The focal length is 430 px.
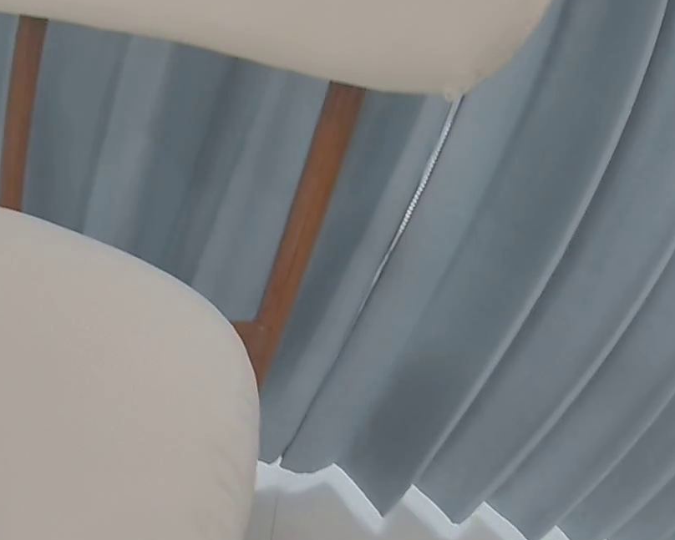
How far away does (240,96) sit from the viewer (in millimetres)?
523

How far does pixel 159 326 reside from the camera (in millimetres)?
253

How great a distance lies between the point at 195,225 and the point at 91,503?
497mm

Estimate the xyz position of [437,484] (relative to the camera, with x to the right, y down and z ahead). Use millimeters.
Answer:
(214, 409, 796)

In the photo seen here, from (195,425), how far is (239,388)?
0.049 metres

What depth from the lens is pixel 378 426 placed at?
747mm

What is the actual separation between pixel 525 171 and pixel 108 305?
573 millimetres

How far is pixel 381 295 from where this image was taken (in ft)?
1.968

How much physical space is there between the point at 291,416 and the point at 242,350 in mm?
420

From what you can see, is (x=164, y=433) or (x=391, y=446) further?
(x=391, y=446)

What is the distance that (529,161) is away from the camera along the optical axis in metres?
0.610

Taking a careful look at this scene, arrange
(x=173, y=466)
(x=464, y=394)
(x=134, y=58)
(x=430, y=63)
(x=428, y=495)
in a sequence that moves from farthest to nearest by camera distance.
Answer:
(x=428, y=495)
(x=464, y=394)
(x=134, y=58)
(x=430, y=63)
(x=173, y=466)

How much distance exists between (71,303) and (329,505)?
65.5 centimetres

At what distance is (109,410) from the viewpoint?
17.2 cm

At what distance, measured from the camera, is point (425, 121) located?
517 mm

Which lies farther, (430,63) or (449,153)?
(449,153)

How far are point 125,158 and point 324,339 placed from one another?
1.198 feet

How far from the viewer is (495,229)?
2.115 ft

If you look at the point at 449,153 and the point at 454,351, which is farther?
the point at 454,351

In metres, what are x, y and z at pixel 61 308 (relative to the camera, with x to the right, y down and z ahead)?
(-0.165, 0.019, 0.224)

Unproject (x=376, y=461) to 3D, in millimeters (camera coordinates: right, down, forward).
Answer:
(82, 341, 742)

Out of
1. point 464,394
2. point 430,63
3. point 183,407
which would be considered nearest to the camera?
point 183,407

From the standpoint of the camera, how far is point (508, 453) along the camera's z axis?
725 millimetres
